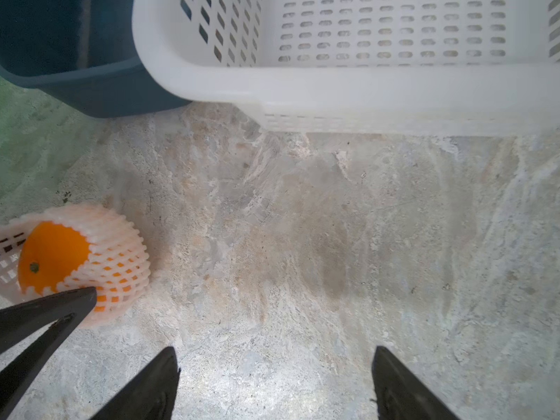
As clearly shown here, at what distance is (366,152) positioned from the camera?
192 millimetres

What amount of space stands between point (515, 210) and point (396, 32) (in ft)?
0.504

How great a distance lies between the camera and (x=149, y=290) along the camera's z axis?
0.196 m

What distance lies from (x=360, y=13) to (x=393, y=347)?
0.245 metres

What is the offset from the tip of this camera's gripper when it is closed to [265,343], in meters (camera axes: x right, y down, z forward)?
(-0.009, 0.042, 0.086)

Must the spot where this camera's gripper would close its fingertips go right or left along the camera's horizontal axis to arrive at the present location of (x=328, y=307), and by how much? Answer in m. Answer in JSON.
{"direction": "right", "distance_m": 0.039}

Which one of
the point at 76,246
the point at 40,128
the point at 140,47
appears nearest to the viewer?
the point at 140,47

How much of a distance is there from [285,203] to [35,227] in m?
0.180

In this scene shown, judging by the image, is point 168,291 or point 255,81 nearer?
point 255,81

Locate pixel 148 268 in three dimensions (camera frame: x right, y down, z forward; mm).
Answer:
(-110, 46, 190)

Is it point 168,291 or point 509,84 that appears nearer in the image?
point 509,84

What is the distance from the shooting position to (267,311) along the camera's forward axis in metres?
0.182

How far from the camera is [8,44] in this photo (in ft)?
0.632

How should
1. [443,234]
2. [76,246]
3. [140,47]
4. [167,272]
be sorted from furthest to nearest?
[167,272]
[443,234]
[76,246]
[140,47]

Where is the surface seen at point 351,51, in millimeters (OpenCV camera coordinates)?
(58, -120, 201)

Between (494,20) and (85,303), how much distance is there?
348mm

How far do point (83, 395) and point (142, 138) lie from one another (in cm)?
21.6

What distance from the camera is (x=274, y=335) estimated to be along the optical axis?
17.9cm

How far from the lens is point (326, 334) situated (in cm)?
17.4

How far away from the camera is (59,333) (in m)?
0.139

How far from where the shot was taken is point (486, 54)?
187 millimetres

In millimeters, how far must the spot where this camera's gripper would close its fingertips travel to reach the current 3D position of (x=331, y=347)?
98

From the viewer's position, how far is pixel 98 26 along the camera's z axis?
24.5 centimetres

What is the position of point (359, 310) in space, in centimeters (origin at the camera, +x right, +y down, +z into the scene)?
(5.9, 7.0, 17.4)

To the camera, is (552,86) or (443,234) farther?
(443,234)

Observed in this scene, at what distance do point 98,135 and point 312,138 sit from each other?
0.205 metres

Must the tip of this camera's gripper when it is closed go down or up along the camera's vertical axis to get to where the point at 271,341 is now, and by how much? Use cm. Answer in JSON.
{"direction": "down", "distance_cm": 4.0}
